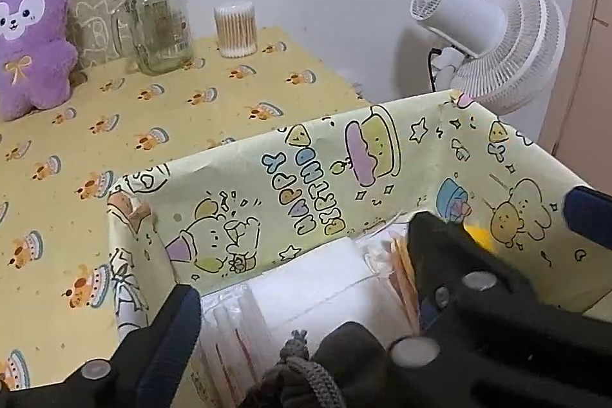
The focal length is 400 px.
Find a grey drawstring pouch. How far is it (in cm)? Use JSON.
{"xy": [323, 396], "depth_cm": 10.9}
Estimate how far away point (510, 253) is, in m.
0.20
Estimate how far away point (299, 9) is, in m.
0.64
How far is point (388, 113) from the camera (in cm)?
20.0
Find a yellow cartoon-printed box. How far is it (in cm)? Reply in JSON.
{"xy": [304, 151], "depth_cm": 18.8}
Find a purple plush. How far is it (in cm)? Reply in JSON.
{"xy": [30, 41], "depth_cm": 39.6}
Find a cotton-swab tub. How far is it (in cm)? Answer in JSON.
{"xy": [236, 28], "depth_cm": 50.2}
